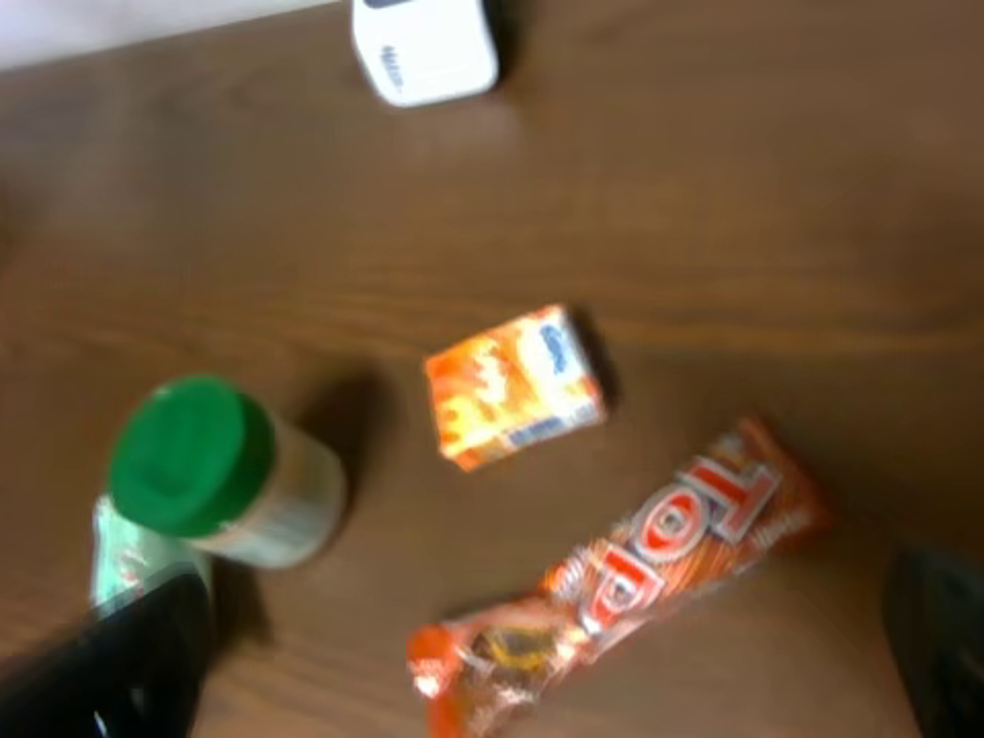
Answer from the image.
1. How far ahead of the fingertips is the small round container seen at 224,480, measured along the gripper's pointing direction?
Roughly 0.138 m
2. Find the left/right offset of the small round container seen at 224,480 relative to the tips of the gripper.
Left by 0.117 m
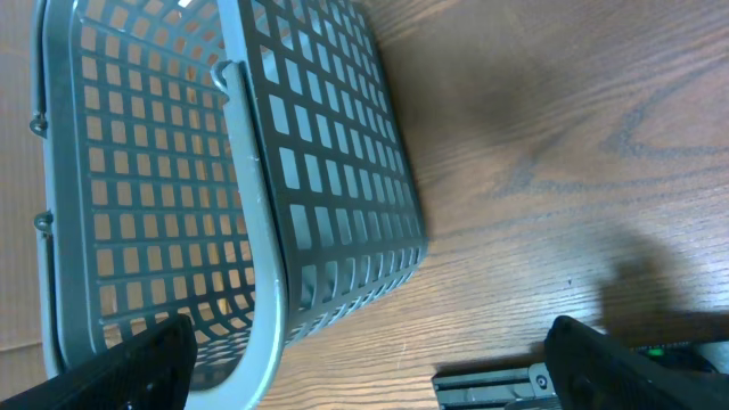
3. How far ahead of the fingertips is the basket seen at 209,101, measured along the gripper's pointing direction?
Roughly 0.386 m
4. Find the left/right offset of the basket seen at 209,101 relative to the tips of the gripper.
Left by 0.193 m
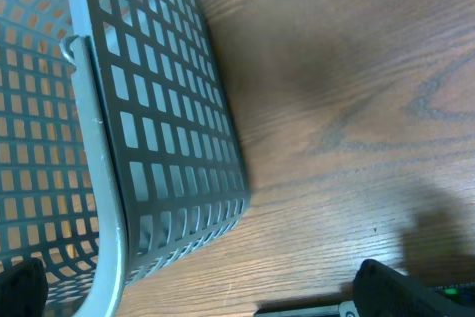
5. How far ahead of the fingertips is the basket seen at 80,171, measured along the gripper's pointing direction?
Roughly 0.356 m
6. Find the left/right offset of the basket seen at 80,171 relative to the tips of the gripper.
Left by 0.174 m
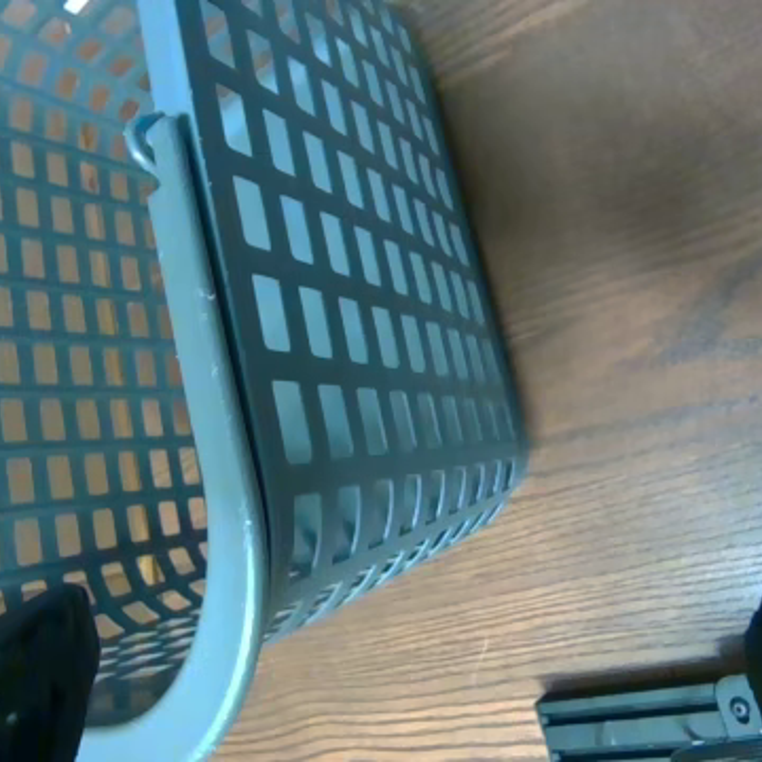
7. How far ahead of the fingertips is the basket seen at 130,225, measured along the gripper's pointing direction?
Roughly 0.379 m
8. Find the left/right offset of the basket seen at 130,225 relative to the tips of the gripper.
Left by 0.188 m
